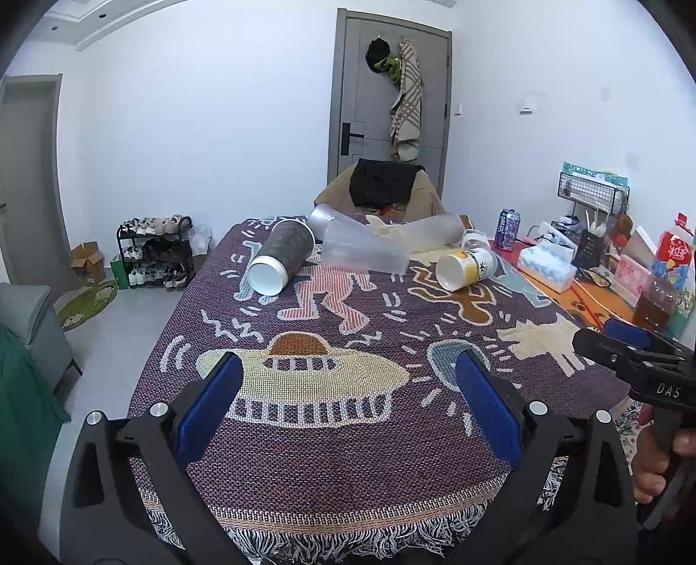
1. How far into the scene is the surface at (x=473, y=320), counting from the camera?
374 millimeters
2. Locate a patterned cloth and estimate the distance from the camera (mm). Write "unknown" for anything that's not in the picture.
(x=331, y=439), 207 millimeters
3. For this image, determine the depth of the shoe rack at (x=157, y=252). Write "unknown" for anything that's not in the picture.
1635 millimeters
4. The surface at (x=167, y=182) is less than 760 millimeters from camera, true? (Y/N)
N
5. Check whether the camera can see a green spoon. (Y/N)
N
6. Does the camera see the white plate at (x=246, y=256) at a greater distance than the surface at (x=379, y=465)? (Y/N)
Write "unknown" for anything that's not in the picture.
unknown
